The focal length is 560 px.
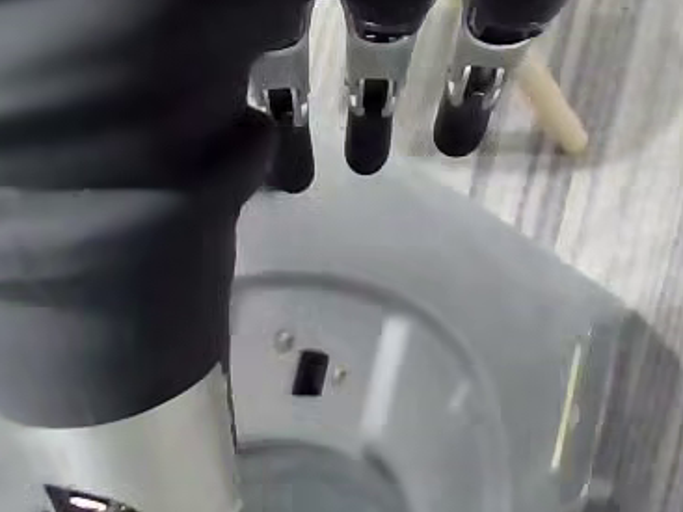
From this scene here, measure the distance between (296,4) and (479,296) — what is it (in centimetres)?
25.7

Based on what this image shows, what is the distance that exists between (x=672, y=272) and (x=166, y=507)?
0.528m

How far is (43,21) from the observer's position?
0.042 metres

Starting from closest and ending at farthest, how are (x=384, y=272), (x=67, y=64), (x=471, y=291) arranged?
(x=67, y=64)
(x=384, y=272)
(x=471, y=291)

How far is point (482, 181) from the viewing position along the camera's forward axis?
24.18 inches

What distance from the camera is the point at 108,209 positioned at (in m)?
0.048

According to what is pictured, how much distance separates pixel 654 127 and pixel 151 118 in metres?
0.573

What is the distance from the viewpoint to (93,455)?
0.186ft

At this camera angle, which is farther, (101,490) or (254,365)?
(254,365)

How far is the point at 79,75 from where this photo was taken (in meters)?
0.044

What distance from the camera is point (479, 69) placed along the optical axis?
146 mm

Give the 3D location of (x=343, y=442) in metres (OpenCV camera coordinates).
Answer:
(0.001, 0.077, 0.227)

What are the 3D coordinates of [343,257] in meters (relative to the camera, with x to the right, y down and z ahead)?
(0.000, 0.001, 0.219)

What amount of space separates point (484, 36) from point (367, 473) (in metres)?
0.184

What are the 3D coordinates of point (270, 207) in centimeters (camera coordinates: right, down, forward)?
(-2.4, -1.6, 19.1)

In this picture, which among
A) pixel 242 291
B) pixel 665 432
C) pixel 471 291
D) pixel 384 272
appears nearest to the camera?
pixel 242 291

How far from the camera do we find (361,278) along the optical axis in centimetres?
22.8

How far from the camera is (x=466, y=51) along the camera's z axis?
0.461 feet

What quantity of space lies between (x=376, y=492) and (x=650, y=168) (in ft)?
1.374

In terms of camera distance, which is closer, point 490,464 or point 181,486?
point 181,486

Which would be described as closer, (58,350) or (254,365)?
(58,350)

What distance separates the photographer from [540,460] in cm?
39.3
